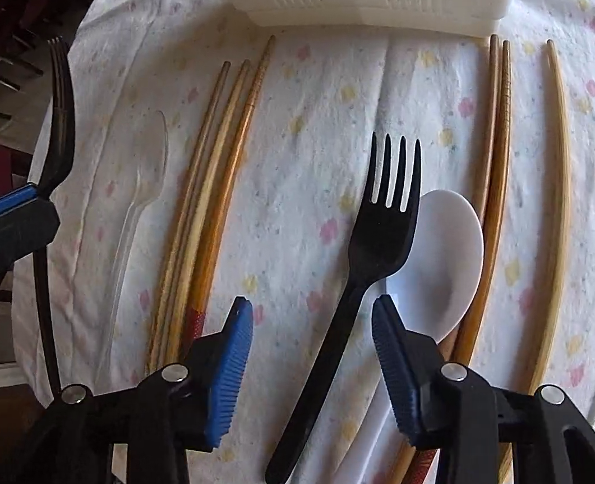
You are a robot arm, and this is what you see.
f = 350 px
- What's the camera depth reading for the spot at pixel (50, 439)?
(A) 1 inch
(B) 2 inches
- (B) 2 inches
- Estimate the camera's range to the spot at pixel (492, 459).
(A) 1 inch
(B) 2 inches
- (B) 2 inches
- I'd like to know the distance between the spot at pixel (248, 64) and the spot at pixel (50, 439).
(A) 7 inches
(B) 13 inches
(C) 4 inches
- (A) 7 inches
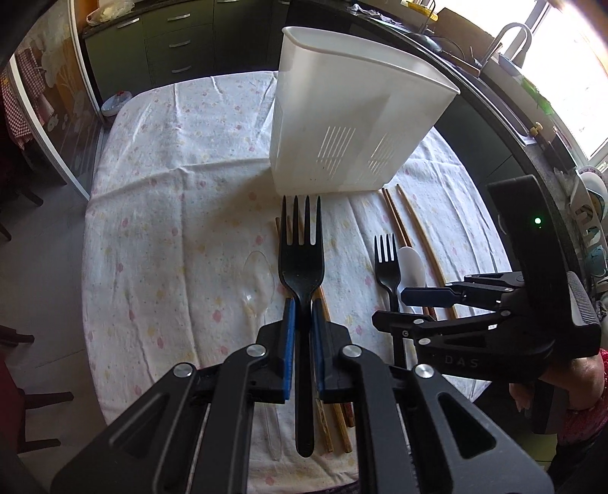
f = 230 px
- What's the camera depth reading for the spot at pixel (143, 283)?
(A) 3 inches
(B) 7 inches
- (B) 7 inches
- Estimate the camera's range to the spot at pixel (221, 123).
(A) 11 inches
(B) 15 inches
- (A) 11 inches
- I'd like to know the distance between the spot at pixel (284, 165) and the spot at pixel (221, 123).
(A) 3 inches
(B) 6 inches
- (B) 6 inches
